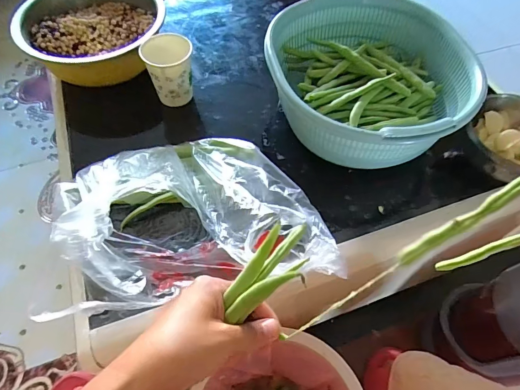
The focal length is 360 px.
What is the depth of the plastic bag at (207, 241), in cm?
40.6
